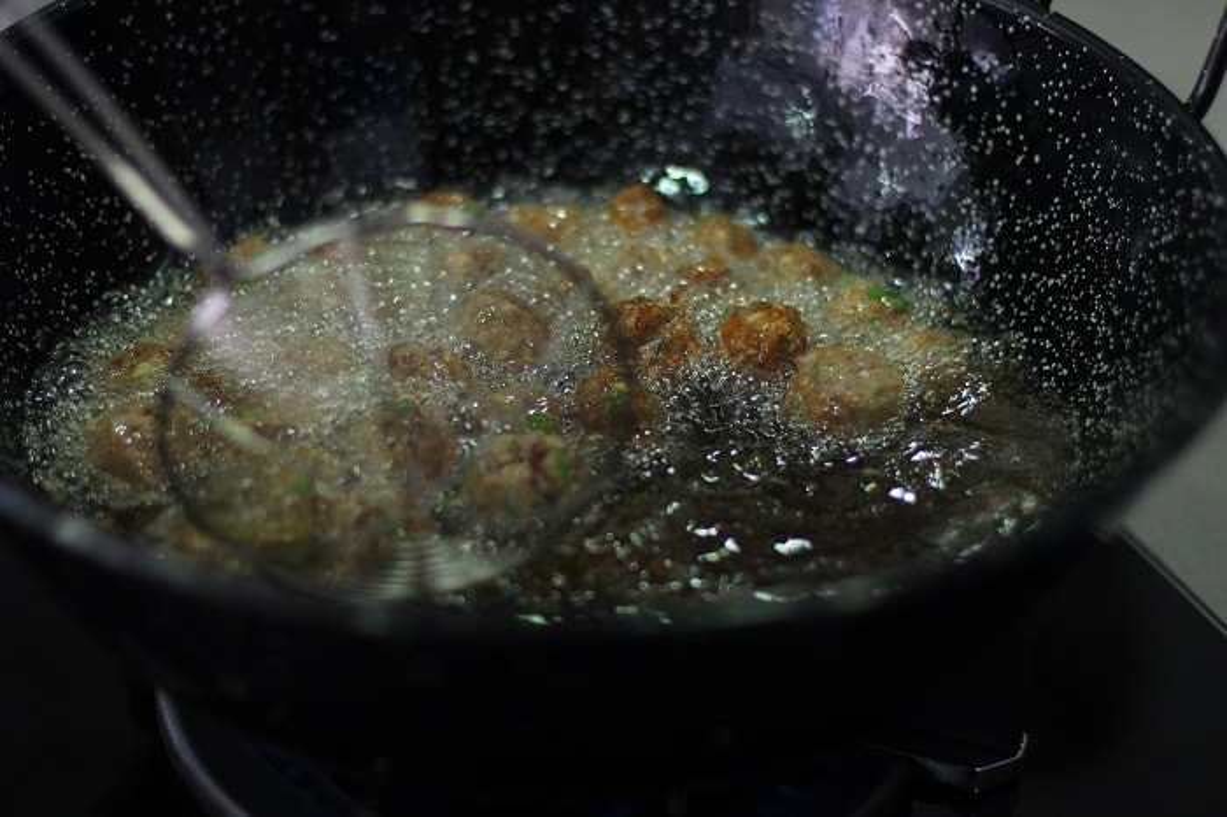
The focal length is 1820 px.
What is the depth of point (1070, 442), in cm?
55.1
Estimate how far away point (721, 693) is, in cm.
38.3
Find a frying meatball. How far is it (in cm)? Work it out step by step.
Pixel: (844, 390)
Edge pixels: (786, 391), (901, 390)
Apparent size = √((901 − 786)² + (391 − 390)²) = 115 px
Actual size ≈ 3.5 cm
Depth = focal length × actual size / apparent size = 1820 × 3.5 / 115 = 55.4 cm
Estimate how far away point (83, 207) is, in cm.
58.3
